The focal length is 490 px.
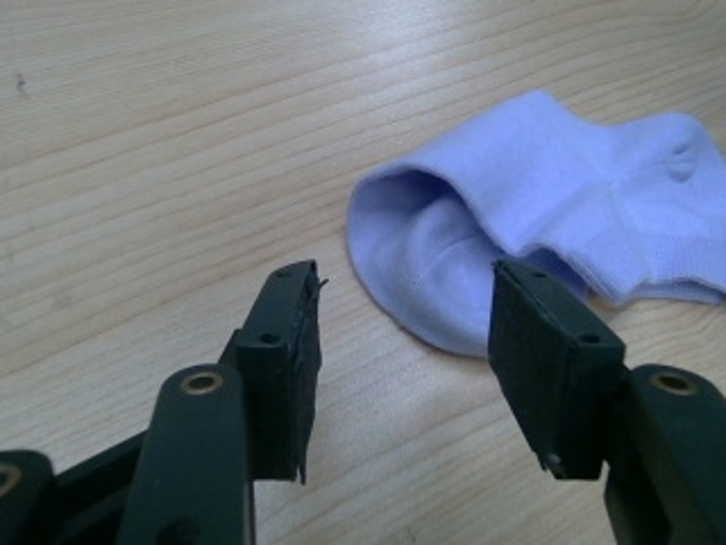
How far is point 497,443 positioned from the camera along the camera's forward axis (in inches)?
5.12

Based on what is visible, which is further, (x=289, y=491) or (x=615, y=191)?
(x=615, y=191)

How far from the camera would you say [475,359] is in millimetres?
141

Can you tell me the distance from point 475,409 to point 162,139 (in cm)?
14.1

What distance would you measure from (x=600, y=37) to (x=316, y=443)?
0.21 metres

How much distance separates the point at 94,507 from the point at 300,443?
0.098 ft

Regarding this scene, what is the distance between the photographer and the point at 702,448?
0.06 m

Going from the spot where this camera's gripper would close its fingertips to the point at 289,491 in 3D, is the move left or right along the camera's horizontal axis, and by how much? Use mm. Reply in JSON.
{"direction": "left", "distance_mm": 26}

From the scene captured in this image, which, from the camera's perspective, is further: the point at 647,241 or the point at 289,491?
the point at 647,241

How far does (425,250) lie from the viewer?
0.14m

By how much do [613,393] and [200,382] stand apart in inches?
2.34

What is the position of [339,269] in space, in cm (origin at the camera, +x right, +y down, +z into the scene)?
(-0.8, -0.1, 15.4)

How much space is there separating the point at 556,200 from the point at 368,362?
0.08 meters

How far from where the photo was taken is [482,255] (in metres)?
0.14

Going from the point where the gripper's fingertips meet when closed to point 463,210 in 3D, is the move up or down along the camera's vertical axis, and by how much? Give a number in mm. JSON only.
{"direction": "up", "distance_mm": 26}

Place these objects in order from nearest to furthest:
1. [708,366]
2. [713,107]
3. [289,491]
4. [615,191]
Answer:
[289,491]
[708,366]
[615,191]
[713,107]

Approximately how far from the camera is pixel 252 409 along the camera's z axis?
0.245 ft

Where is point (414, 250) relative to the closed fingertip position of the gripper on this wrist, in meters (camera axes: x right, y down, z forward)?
(0.007, -0.014, 0.026)

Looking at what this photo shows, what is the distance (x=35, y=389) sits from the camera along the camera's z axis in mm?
131

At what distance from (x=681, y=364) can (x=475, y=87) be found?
0.12 meters

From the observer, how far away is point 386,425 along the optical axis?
0.430 feet

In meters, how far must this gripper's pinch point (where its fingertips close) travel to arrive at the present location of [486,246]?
0.04

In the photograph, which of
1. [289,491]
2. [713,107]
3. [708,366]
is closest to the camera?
[289,491]

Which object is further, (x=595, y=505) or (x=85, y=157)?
(x=85, y=157)

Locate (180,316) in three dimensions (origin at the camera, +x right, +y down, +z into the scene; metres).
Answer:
(-0.054, 0.013, 0.143)

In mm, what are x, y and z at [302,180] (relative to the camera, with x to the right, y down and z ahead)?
(-21, -32, 171)

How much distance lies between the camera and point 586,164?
0.17 meters
